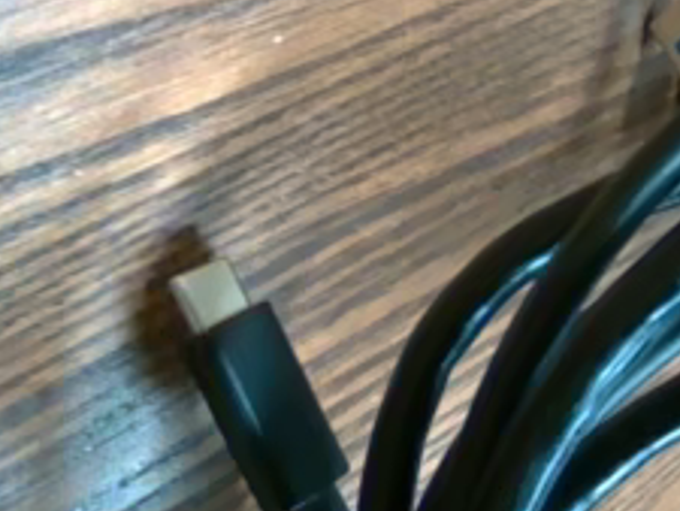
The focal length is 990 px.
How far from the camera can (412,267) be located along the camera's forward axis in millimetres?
138

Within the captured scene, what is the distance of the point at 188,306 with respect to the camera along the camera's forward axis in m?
0.114

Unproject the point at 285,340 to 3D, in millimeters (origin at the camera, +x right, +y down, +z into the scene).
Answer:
(-6, 10, 117)

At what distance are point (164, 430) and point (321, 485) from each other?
0.067 ft

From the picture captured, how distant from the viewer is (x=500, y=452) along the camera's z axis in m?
0.084

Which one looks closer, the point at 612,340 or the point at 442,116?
the point at 612,340

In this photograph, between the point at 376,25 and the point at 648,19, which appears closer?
the point at 376,25

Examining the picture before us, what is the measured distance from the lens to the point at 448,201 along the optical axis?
13.9cm

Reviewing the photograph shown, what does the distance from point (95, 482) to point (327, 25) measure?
6.1cm

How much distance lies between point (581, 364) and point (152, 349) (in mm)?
55

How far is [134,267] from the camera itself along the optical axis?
113 mm

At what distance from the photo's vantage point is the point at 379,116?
0.421 feet

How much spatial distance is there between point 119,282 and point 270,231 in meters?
0.020

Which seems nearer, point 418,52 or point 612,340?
point 612,340

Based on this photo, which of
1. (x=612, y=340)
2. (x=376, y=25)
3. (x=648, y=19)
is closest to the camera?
(x=612, y=340)

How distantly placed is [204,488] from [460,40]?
0.223 ft

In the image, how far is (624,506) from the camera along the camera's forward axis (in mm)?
188

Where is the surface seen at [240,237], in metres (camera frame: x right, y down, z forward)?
(-0.012, -0.002, 0.120)

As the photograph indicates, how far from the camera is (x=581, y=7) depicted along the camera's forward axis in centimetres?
14.5

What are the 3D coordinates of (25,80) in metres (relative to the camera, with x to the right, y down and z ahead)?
(-0.031, -0.017, 0.101)

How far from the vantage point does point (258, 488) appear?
0.118 m

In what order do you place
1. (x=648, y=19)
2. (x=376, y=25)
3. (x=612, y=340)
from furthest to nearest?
(x=648, y=19) > (x=376, y=25) > (x=612, y=340)
